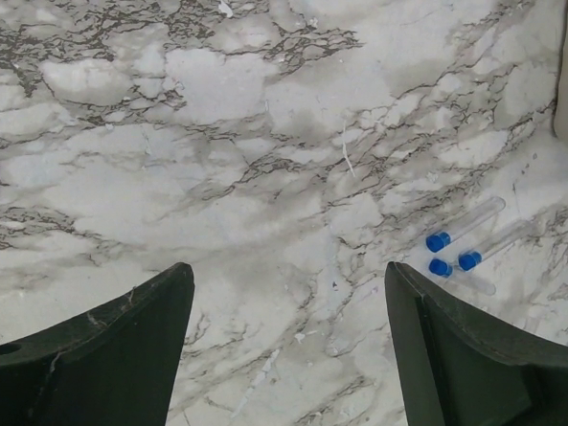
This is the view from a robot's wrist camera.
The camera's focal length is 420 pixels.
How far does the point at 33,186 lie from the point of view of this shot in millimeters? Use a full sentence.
The z-distance from the camera to the point at 33,186 is 220 millimeters.
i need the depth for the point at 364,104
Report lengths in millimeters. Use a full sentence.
The distance from the camera to the point at 364,104 is 283 millimeters.
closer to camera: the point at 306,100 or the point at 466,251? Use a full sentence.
In the depth comparison of the point at 306,100 and the point at 466,251, the closer one is the point at 306,100.
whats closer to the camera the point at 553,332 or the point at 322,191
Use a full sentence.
Comparing the point at 553,332 with the point at 322,191, the nearer to the camera is the point at 322,191.
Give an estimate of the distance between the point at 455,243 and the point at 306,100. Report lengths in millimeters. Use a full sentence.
The distance separating the point at 455,243 and the point at 306,100 is roughly 184 millimeters.
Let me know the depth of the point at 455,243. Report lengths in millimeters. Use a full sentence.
The point at 455,243 sits 347 millimeters from the camera.
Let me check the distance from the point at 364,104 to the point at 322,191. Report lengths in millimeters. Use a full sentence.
The distance from the point at 364,104 to the point at 322,191 is 66 millimeters.
